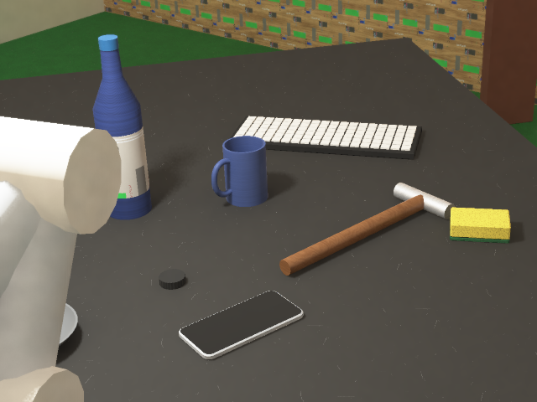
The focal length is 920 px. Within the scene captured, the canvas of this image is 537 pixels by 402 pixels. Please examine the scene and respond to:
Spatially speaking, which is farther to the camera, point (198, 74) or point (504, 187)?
point (198, 74)

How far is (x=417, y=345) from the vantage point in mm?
1187

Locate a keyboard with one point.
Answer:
(333, 136)

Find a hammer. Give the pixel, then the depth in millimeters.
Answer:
(369,227), 1428 millimeters

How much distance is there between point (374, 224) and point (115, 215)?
1.412 ft

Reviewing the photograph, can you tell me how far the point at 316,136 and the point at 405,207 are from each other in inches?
13.28

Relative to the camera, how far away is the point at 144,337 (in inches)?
48.35

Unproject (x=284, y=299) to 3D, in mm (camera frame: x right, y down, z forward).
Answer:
(22, 137, 1280)

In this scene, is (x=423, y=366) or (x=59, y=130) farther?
(x=423, y=366)

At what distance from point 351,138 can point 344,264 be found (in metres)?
0.431

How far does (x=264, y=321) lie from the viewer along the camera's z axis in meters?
1.235

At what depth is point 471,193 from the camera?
1.561 m

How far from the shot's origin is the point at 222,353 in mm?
1184

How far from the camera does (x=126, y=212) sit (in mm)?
1520

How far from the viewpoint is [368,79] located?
2081 mm

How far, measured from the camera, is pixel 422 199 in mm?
1498

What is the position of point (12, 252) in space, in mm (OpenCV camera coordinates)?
(-236, 47, 846)

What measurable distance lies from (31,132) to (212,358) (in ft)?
1.438

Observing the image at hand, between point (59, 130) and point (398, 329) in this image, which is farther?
point (398, 329)
